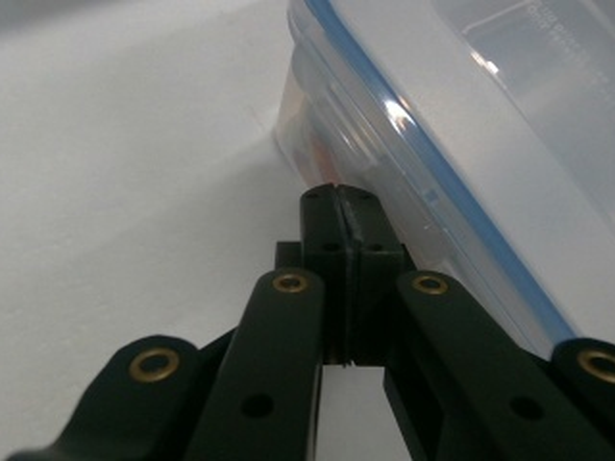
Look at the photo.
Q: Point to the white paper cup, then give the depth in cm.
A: can't see any white paper cup
Q: From this vantage point, how far off is the large container seen at column 517, row 145? A rough figure will do.
A: 17 cm
